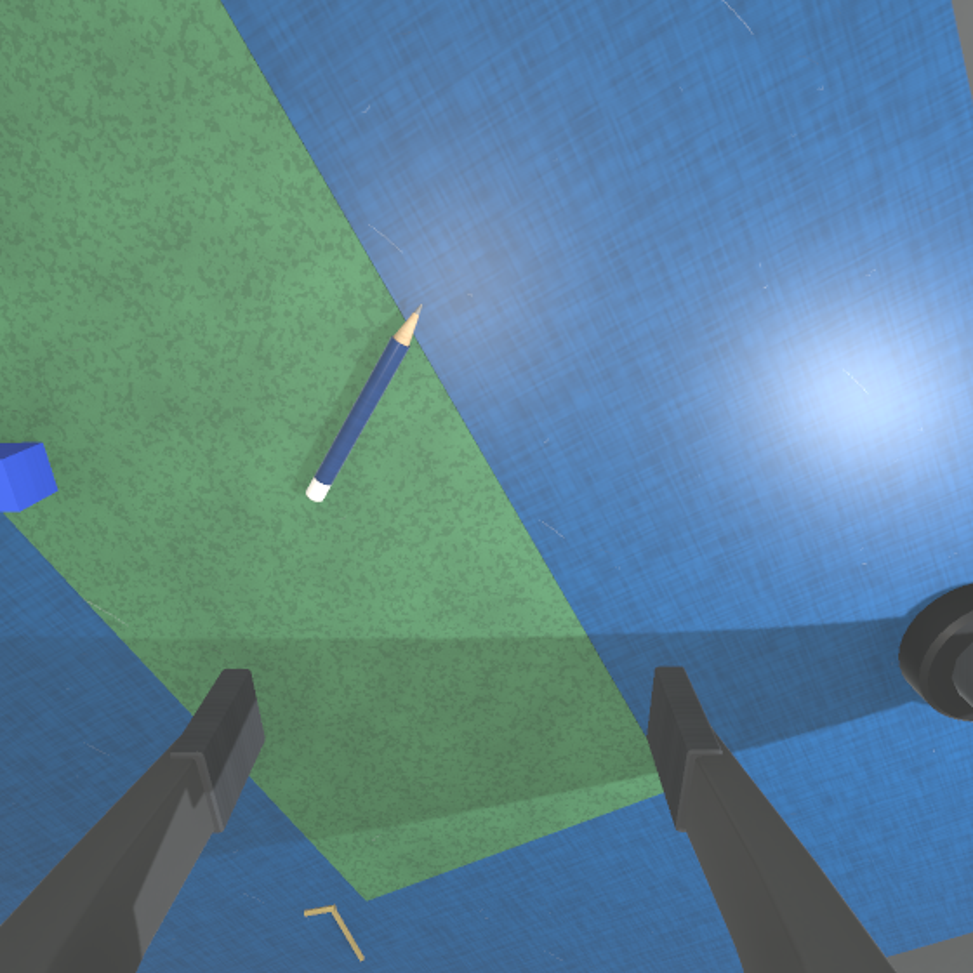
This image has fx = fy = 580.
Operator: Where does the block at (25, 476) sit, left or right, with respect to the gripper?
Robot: left
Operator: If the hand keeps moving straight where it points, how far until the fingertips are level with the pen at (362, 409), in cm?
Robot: 18.2
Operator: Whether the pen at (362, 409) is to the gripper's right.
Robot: No
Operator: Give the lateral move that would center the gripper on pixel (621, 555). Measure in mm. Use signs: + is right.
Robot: +85
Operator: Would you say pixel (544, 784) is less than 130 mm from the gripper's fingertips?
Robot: No
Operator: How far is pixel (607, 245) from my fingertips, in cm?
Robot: 22.8
